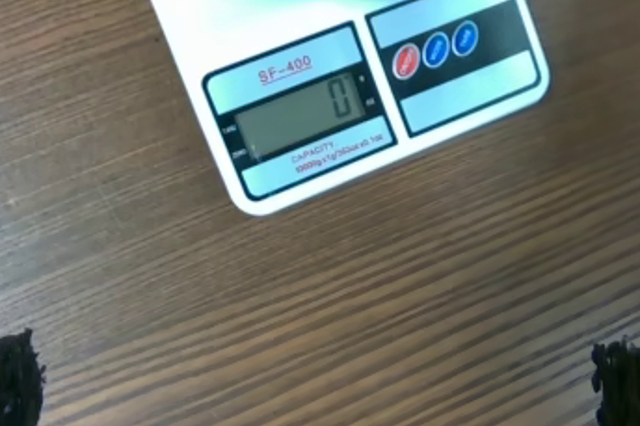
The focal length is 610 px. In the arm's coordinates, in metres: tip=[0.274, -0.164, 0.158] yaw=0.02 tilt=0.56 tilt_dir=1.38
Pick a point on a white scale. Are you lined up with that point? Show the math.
White scale: pixel (343, 73)
Where the gripper would land: (280, 272)
Offset right in the image ≈ 0.024 m
Offset up in the image ≈ 0.084 m
Image right, in the arm's axes = (cos(yaw), sin(yaw)) = (cos(0.02), sin(0.02)) = (1.000, 0.020)
Image up, in the arm's axes = (-sin(yaw), cos(yaw)) = (-0.020, 1.000)
Move = offset right · image right + offset up · image up = 0.024 · (1.000, 0.020) + 0.084 · (-0.020, 1.000) = (0.022, 0.084) m
Goal = tip + move = (0.274, -0.164) + (0.022, 0.084) = (0.296, -0.080) m
Length of the move = √(0.022² + 0.084²) = 0.087 m
Lined up (within 0.02 m)? 0.087 ≥ 0.02, so no
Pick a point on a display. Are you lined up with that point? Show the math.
Display: pixel (309, 110)
Where the gripper would land: (280, 272)
Offset right in the image ≈ 0.009 m
Offset up in the image ≈ 0.068 m
Image right, in the arm's axes = (cos(yaw), sin(yaw)) = (cos(0.02), sin(0.02)) = (1.000, 0.020)
Image up, in the arm's axes = (-sin(yaw), cos(yaw)) = (-0.020, 1.000)
Move = offset right · image right + offset up · image up = 0.009 · (1.000, 0.020) + 0.068 · (-0.020, 1.000) = (0.008, 0.068) m
Goal = tip + move = (0.274, -0.164) + (0.008, 0.068) = (0.282, -0.096) m
Length of the move = √(0.008² + 0.068²) = 0.068 m
Lined up (within 0.02 m)? 0.068 ≥ 0.02, so no
